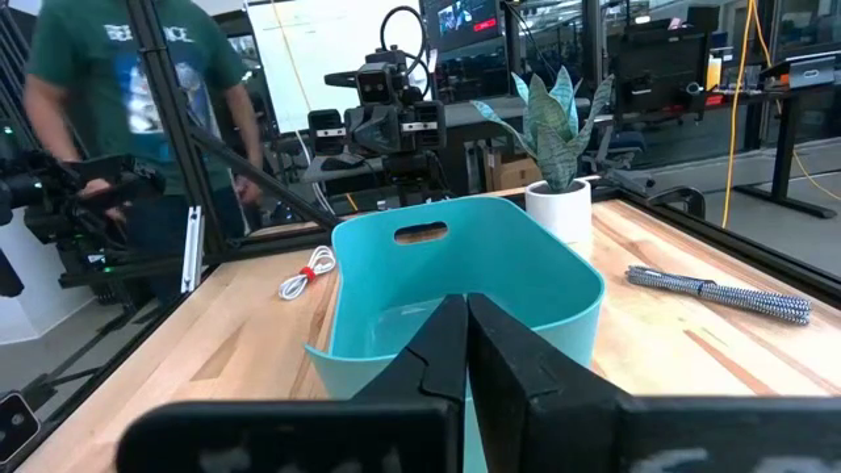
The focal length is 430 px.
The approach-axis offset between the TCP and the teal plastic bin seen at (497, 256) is 0.307 m.
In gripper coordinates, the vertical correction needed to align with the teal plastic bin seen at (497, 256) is 0.117 m down.
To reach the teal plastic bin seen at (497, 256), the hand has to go right.
